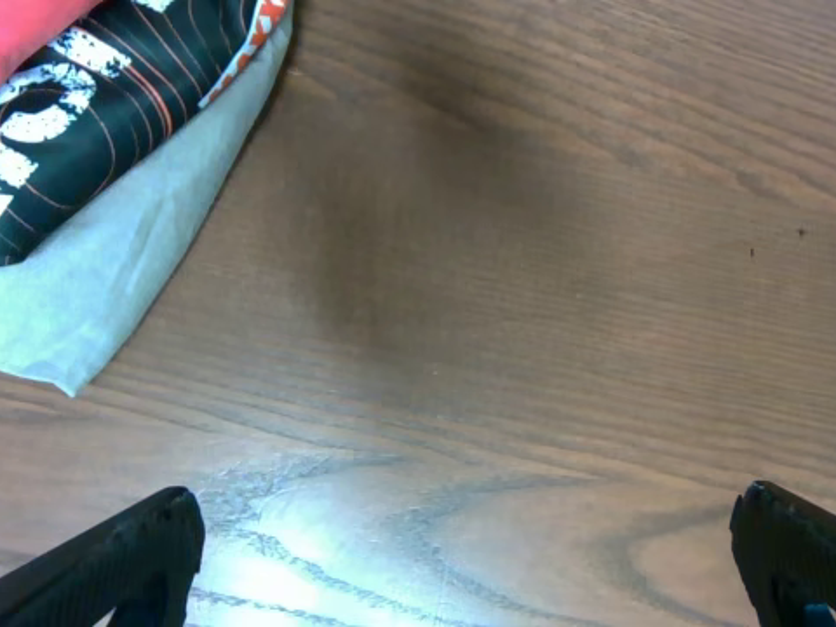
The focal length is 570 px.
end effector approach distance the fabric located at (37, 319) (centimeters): 14.2
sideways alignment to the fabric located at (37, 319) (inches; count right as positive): -7.2
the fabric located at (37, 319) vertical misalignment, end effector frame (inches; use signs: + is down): 1.4
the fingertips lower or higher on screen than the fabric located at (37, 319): lower
